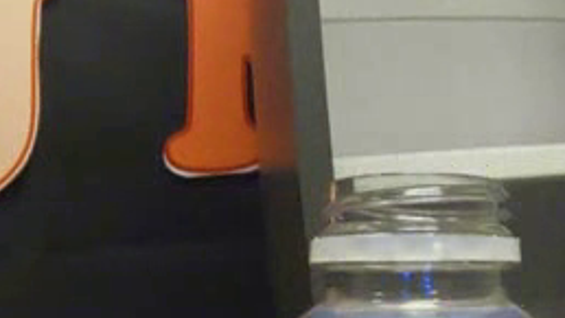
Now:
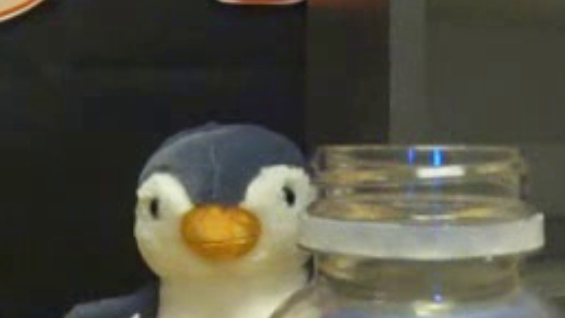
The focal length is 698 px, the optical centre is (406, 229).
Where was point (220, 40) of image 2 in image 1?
[182, 215]
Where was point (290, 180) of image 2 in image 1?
out of view
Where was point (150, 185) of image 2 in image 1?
out of view
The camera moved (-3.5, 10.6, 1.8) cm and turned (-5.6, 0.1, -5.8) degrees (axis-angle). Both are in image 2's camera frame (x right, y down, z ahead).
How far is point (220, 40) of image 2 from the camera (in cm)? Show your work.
Match in image 1: (182, 215)
Lens distortion: too large to triangulate
Depth by eye ≈ 67.8 cm
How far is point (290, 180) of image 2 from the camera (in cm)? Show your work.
Match in image 1: out of view, so can't triangulate
Depth by eye ≈ 35.2 cm
